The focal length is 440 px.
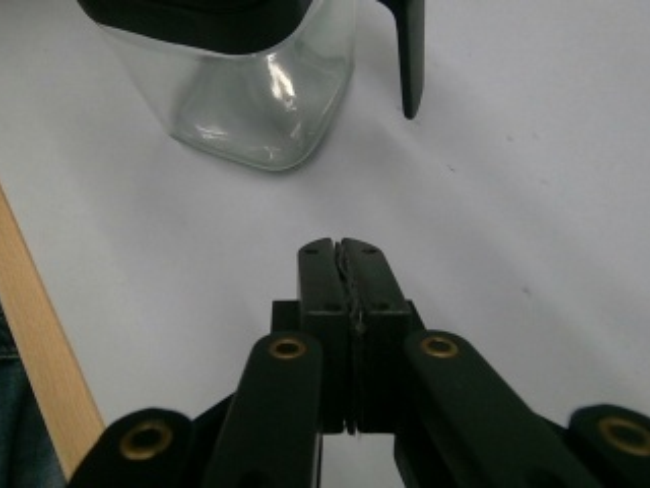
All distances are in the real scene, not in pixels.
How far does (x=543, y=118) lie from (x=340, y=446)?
0.147 m

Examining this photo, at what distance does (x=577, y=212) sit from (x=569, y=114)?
43 mm

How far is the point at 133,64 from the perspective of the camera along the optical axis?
0.204 m

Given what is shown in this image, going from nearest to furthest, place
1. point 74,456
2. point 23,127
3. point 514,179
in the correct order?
1. point 74,456
2. point 514,179
3. point 23,127

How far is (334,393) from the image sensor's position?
0.077 m

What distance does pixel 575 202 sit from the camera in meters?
0.168

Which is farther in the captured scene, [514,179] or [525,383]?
[514,179]

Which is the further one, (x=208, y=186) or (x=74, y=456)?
(x=208, y=186)

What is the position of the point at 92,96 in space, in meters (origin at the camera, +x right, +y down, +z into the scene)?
(-0.108, -0.068, 0.198)

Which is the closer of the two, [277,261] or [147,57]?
[277,261]

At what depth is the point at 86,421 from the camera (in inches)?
5.86

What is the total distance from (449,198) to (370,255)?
8.4 cm

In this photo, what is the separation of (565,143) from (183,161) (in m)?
0.154

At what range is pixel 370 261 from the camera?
95 millimetres

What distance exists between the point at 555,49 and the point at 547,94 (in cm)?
2.4

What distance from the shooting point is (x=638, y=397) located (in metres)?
0.144

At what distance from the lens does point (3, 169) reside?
0.610 ft

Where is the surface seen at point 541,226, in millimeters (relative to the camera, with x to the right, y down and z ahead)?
(79, -6, 166)

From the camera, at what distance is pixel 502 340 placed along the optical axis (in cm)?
15.2

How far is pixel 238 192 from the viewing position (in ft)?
0.579

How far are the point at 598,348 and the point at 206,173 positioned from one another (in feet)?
0.511

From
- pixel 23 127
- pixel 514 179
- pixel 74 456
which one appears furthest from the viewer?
pixel 23 127

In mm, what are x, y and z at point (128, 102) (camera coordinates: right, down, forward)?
(-90, -64, 196)
